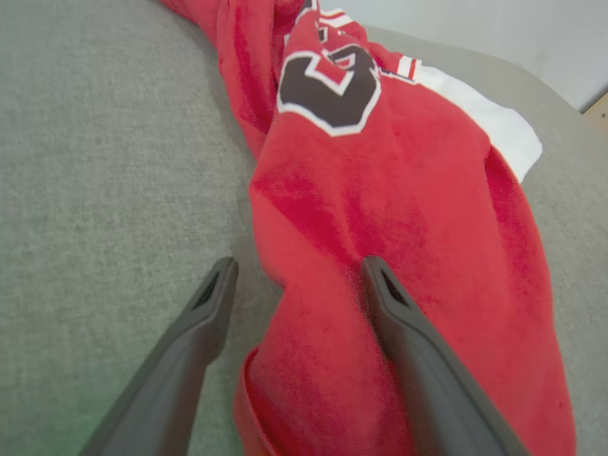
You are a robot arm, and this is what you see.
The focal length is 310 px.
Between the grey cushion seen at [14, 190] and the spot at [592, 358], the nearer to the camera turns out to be the grey cushion seen at [14, 190].
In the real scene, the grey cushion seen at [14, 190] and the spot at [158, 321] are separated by 0.070 meters, point to point.
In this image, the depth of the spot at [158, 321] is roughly 0.093 meters.
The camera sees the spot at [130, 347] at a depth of 0.087 meters.
